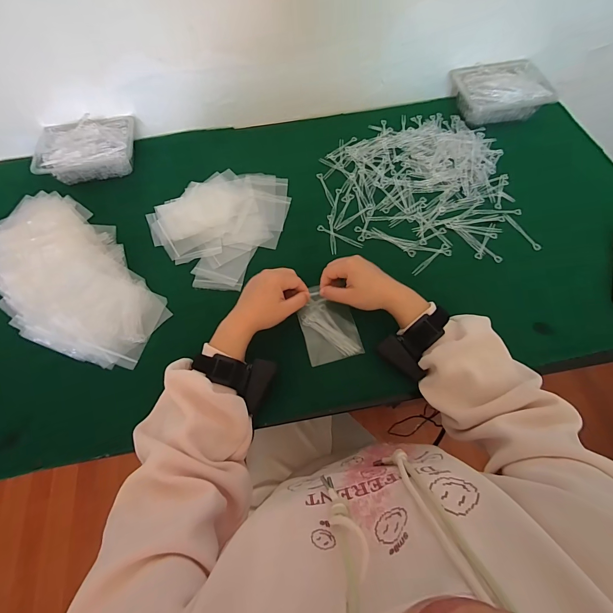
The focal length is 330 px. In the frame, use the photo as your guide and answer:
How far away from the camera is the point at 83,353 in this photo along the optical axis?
17.87 inches

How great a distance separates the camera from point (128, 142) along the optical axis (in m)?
0.61

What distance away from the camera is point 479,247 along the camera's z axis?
549 millimetres

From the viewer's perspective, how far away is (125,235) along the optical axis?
0.57 m

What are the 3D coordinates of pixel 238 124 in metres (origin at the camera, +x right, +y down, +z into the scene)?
(-0.146, -0.392, 0.704)

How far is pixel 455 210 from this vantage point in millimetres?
585

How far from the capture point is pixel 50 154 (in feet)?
1.95

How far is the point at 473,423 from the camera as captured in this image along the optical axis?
1.271ft

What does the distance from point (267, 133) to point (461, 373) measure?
577 millimetres

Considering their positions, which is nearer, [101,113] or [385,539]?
[385,539]

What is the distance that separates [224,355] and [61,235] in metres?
0.34

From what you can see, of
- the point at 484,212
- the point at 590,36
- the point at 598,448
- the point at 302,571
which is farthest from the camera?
the point at 598,448

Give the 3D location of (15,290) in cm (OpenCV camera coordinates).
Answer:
(-41.0, -2.2, 46.3)

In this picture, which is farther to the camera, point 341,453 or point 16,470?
point 341,453

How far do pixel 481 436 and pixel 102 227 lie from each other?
2.105ft

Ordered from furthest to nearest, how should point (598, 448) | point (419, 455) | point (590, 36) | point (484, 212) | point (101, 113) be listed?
point (598, 448) → point (590, 36) → point (101, 113) → point (484, 212) → point (419, 455)

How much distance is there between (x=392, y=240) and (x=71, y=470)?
4.100ft

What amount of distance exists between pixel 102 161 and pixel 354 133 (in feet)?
1.60

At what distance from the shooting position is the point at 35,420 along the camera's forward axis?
43.3 cm

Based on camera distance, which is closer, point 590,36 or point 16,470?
point 16,470

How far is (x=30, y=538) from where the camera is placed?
1000 millimetres

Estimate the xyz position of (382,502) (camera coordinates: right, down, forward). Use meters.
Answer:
(0.071, 0.183, 0.306)

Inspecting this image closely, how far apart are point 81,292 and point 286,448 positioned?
0.41 meters
